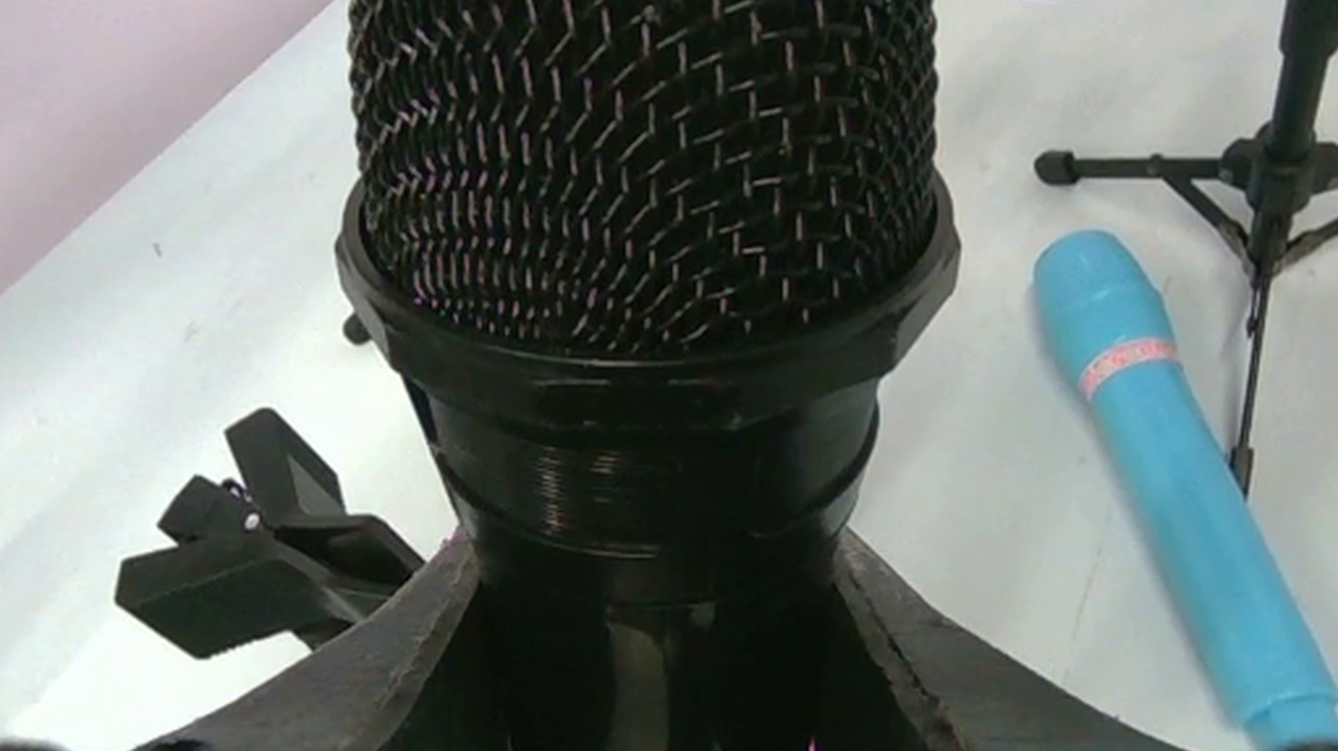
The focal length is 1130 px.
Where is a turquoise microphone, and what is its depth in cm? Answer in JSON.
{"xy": [1108, 331], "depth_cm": 42.5}
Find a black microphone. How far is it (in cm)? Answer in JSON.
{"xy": [645, 252], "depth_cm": 7.7}
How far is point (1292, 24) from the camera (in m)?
0.369
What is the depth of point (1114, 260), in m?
0.440
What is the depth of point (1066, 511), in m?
0.429
